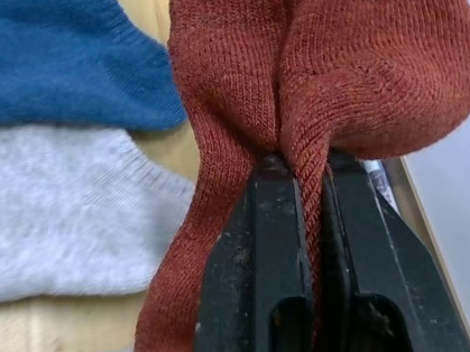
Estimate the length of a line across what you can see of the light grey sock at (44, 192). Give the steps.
Real span: about 7.9 cm
Edge pixels: (40, 126), (51, 294)
Span in pixels = sqrt((51 - 40)^2 + (294 - 126)^2) = 168 px
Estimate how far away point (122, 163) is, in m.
0.22
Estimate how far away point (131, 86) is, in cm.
23.8
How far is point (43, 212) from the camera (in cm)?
18.8
